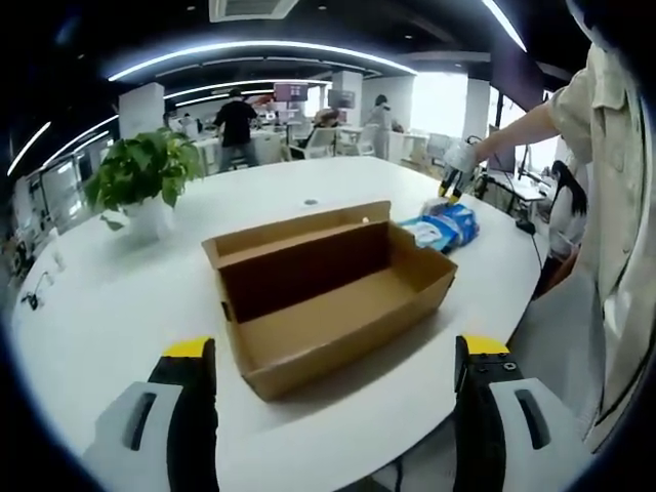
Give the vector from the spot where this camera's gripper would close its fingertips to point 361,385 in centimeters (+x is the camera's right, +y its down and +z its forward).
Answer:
(3.2, 11.6, 9.2)

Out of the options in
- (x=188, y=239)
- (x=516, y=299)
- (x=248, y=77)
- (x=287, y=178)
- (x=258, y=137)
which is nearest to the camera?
(x=516, y=299)

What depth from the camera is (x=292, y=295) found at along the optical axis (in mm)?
328

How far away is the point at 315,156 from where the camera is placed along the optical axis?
2.70m

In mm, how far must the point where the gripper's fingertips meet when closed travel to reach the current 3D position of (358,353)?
130

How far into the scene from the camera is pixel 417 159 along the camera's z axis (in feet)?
14.81

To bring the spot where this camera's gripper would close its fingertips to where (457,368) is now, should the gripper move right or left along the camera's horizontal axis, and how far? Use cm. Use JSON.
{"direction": "right", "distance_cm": 6.4}

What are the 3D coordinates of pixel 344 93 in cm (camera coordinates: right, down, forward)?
(15.7, -269.6, 320.4)

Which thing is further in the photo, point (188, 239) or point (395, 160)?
point (395, 160)

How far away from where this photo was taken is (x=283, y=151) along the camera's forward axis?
287.7 centimetres

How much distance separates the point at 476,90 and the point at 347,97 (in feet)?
10.05

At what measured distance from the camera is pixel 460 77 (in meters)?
3.31

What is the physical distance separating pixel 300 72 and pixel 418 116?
3.70 m

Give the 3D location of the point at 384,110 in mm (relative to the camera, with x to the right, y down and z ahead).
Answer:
(813, -2240, 3057)

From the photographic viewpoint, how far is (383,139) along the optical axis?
332.6 cm

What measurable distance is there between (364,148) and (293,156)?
3.896 ft

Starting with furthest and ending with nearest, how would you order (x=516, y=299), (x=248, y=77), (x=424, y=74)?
(x=248, y=77)
(x=424, y=74)
(x=516, y=299)

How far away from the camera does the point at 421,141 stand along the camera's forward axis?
14.167ft

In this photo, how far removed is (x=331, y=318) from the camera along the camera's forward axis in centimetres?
29.9

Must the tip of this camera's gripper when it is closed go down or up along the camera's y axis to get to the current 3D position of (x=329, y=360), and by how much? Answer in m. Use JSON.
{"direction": "down", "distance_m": 0.067}

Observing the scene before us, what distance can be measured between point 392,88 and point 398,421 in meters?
6.79

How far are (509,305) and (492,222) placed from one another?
0.41 meters

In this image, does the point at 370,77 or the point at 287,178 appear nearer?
the point at 287,178

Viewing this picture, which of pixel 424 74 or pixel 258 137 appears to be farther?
pixel 424 74

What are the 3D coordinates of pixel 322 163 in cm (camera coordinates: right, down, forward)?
(-7.2, -42.5, 108.2)

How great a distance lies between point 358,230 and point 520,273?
0.43 meters

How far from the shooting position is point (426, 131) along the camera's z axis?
464.3 cm
